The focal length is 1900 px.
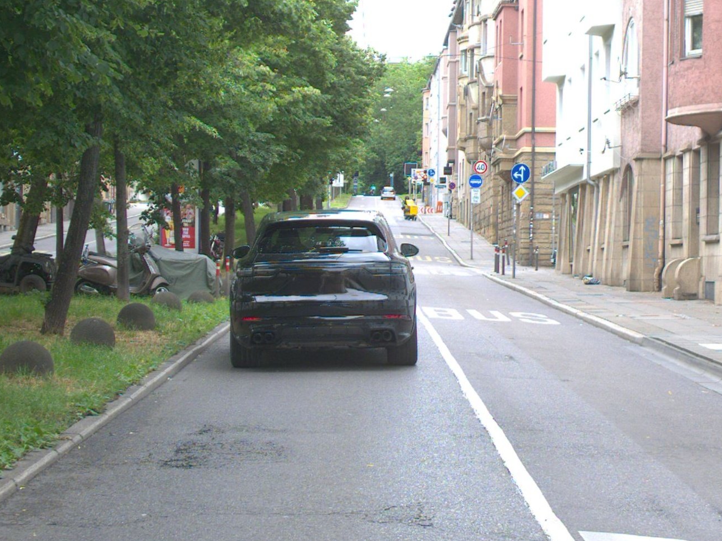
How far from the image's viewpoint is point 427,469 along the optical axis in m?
12.0

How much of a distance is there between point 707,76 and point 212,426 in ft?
80.3

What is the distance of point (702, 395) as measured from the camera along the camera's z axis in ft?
62.6

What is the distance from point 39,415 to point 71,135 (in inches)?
317

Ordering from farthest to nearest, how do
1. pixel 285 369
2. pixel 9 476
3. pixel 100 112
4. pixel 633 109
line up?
pixel 633 109 > pixel 100 112 > pixel 285 369 > pixel 9 476

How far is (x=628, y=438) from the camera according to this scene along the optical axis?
14268 mm

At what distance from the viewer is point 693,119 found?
124 ft

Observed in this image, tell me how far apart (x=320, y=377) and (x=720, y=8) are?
2016 centimetres

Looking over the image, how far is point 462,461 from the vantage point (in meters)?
12.4

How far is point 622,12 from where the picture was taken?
1890 inches

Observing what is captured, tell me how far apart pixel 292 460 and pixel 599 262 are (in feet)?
139

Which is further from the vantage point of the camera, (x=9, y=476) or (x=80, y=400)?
(x=80, y=400)

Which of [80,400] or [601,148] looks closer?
[80,400]

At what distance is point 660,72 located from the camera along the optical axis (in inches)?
1748

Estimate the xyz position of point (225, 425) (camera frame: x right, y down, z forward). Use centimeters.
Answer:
(-103, 118, 1458)

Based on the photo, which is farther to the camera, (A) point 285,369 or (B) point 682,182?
(B) point 682,182

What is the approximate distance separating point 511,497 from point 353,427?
3.66 m

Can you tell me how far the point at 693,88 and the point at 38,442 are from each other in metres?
27.4

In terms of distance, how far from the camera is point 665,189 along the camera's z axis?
44357 mm

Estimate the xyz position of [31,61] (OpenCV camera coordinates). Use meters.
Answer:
(-2.54, -1.61, 14.74)

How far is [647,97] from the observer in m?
44.8

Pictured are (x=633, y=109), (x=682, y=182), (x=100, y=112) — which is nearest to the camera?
(x=100, y=112)

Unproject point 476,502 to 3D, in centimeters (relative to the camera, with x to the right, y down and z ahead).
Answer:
(65, 130, 1074)
